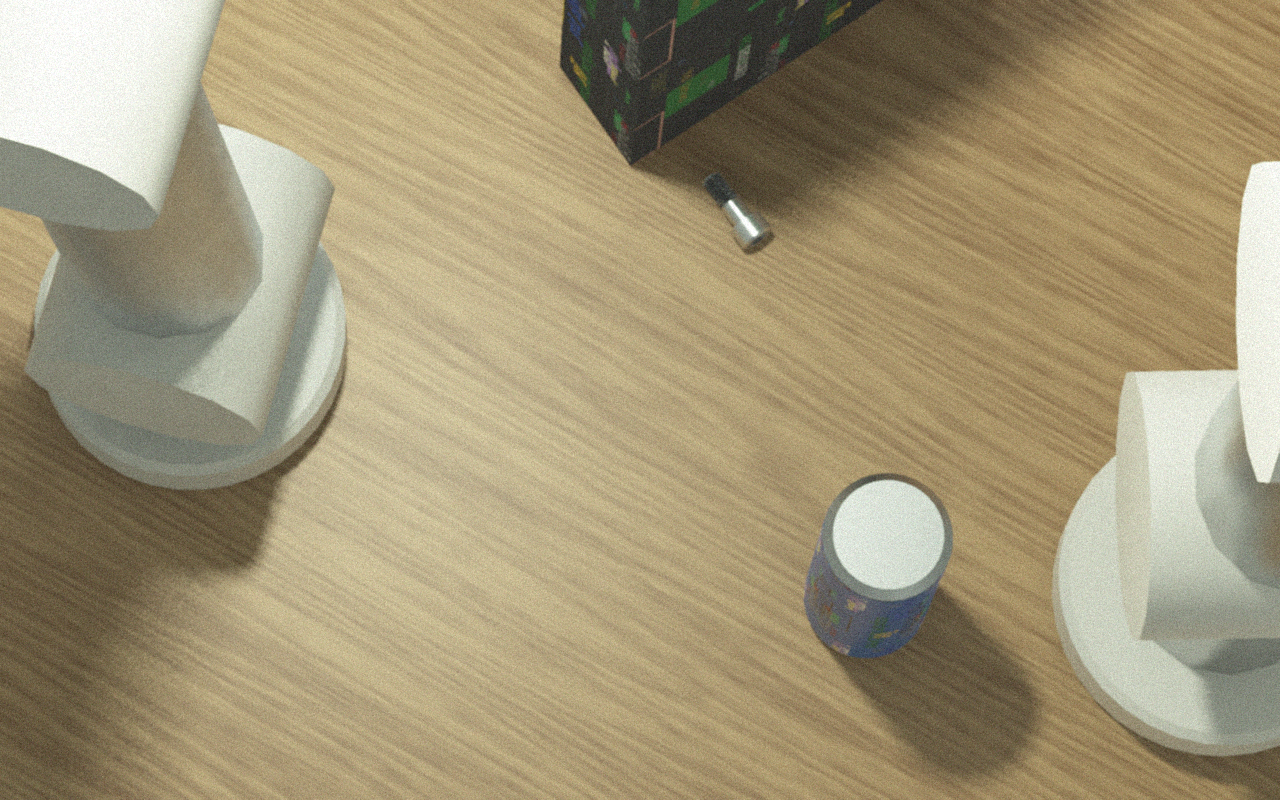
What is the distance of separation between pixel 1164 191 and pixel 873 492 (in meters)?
0.254

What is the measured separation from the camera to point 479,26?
2322mm

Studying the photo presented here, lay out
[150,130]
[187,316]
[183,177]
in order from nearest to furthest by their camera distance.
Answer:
1. [150,130]
2. [183,177]
3. [187,316]

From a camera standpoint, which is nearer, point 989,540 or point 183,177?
point 183,177

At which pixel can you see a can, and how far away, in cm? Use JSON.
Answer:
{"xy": [877, 565], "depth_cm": 213.5}

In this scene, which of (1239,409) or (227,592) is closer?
(1239,409)

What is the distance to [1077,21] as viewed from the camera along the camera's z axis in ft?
7.650

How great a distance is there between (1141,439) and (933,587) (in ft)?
0.438

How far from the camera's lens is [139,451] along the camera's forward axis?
2.238 metres

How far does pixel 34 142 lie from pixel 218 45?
19.93 inches

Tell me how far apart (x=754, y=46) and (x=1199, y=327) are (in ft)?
0.764

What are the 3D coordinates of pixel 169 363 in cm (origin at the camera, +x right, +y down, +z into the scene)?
(-18.9, -1.5, 212.1)

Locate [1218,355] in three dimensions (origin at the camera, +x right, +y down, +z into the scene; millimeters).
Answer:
(251, -19, 2298)

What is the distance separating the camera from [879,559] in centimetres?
213.5

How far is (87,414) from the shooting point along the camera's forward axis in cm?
224.1

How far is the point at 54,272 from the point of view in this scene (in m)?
2.177

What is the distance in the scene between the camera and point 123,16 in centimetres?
183.3

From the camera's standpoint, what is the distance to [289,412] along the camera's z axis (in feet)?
7.361
